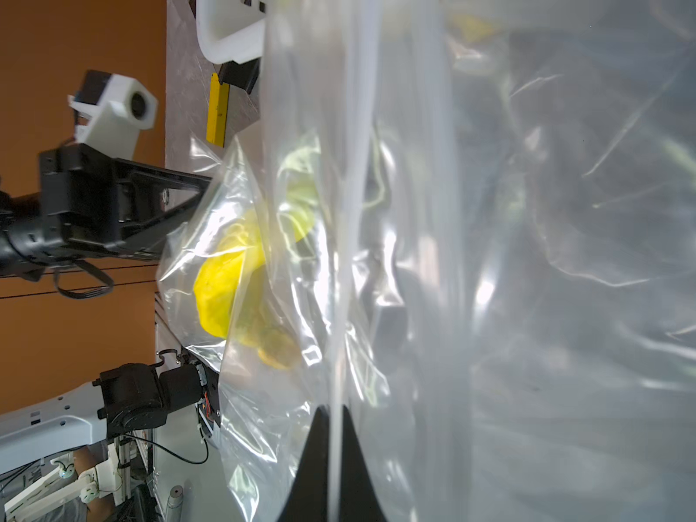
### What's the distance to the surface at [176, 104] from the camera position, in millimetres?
541 millimetres.

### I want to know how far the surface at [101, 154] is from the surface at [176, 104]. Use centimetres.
41.9 centimetres.

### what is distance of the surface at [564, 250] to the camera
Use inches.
6.5 inches.

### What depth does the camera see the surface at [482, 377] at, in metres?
0.198 metres.

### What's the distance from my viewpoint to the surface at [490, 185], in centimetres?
18.6 centimetres.

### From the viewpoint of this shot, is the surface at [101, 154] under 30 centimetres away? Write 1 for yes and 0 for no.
1

